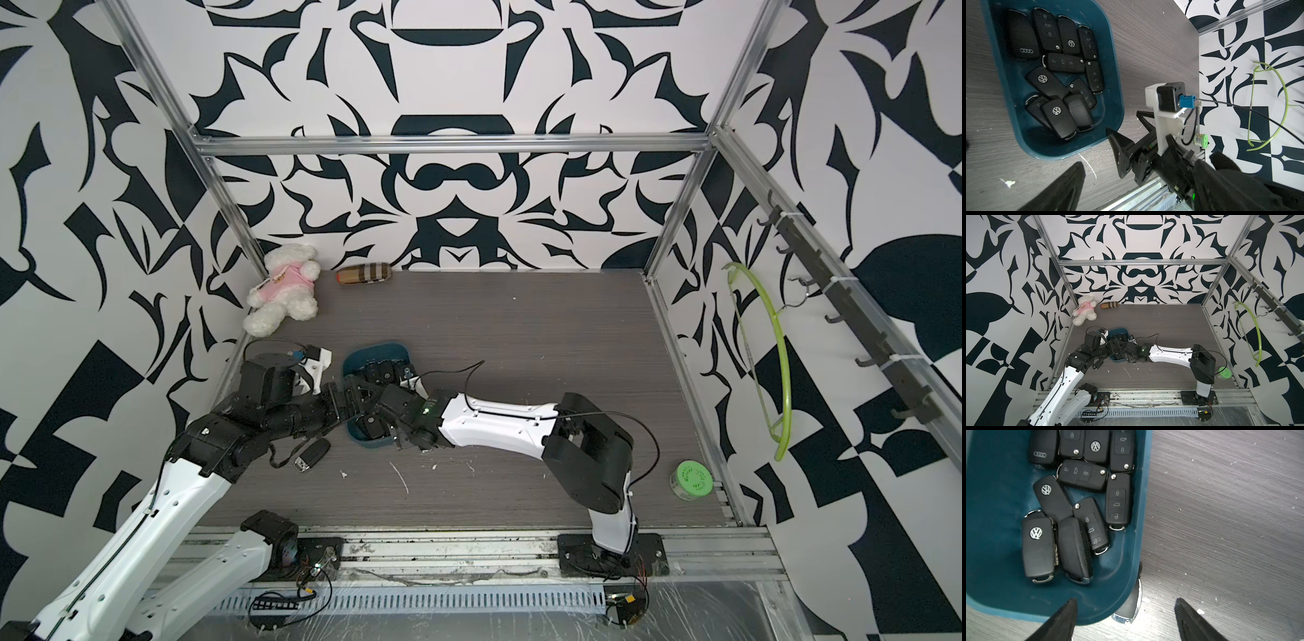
Lateral offset, tool tip to the box near (993,521)? Measure in cm.

14.0 left

How far forward must the end effector still travel before its fingertips draw level with the box near (993,521)? Measure in cm. Number only.

4.9

